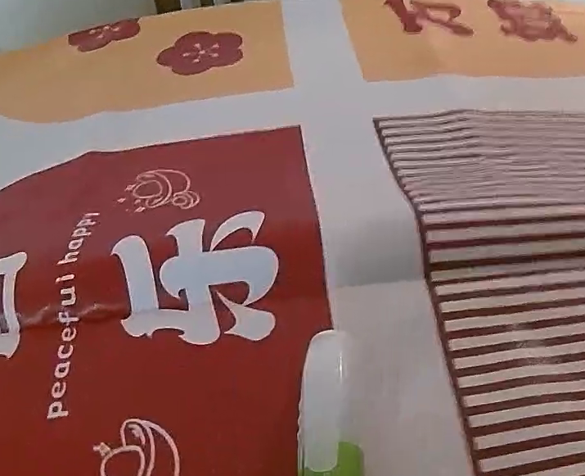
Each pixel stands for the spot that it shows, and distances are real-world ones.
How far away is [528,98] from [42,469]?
30.0 cm

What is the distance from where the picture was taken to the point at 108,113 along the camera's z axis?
1.108ft

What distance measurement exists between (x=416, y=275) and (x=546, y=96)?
0.558 ft

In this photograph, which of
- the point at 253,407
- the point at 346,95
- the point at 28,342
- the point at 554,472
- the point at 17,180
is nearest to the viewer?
the point at 554,472

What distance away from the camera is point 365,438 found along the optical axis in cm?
18.2

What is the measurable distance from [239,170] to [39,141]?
0.423 ft

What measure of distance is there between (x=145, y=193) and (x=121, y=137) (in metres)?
0.061

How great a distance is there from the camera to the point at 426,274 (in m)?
0.227

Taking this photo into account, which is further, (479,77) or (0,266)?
(479,77)

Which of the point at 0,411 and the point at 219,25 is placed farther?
the point at 219,25

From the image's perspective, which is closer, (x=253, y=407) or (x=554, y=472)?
(x=554, y=472)

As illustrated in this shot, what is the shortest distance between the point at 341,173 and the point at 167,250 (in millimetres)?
90

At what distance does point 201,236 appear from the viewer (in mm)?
234

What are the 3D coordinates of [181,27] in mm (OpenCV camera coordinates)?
(-77, -149, 407)

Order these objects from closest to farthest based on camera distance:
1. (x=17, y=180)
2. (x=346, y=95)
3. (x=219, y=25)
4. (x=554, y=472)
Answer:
1. (x=554, y=472)
2. (x=17, y=180)
3. (x=346, y=95)
4. (x=219, y=25)

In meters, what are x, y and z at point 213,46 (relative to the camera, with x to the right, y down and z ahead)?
(-0.052, -0.126, 0.385)

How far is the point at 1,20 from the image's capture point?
1.000 meters

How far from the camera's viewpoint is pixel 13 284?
0.227 m

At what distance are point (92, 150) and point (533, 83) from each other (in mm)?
249

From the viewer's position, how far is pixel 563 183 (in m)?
0.259

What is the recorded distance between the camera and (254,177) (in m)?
0.279

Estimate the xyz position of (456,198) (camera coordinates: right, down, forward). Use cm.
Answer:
(6.6, -1.7, 24.5)

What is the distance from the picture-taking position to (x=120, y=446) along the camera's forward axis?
0.182 m
